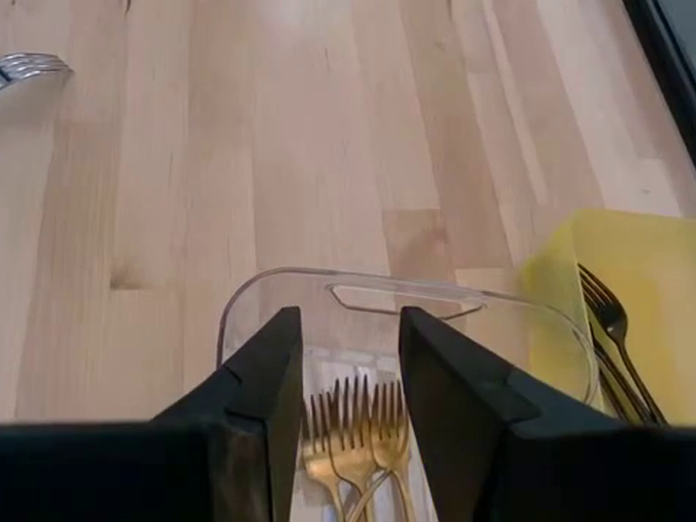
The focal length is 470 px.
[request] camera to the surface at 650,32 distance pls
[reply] Approximately 485 millimeters.
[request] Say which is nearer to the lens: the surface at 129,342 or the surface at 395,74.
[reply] The surface at 129,342.
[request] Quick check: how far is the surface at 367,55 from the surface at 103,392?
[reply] Approximately 334 millimeters.
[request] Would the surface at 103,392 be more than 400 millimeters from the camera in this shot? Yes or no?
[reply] No.
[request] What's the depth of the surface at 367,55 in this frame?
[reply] Approximately 408 millimeters.
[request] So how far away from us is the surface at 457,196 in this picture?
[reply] Approximately 371 millimeters.
